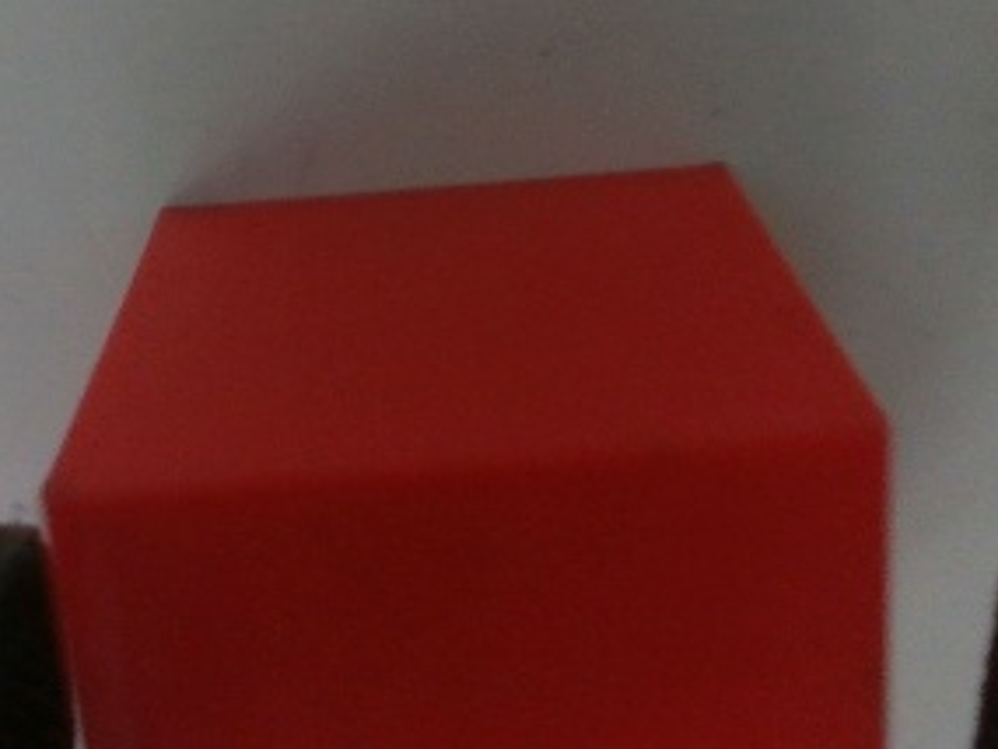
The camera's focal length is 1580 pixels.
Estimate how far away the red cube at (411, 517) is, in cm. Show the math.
Actual span ≈ 5.0 cm
Edges: (50, 520), (884, 515)
Span in the image = √((884 - 50)² + (520 - 515)²) = 834 px
Distance from the camera = focal length · actual span / span in the image = 1580 · 5.0 / 834 = 9.5 cm
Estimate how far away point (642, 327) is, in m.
0.106
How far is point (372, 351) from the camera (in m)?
0.104
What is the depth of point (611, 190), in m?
0.129
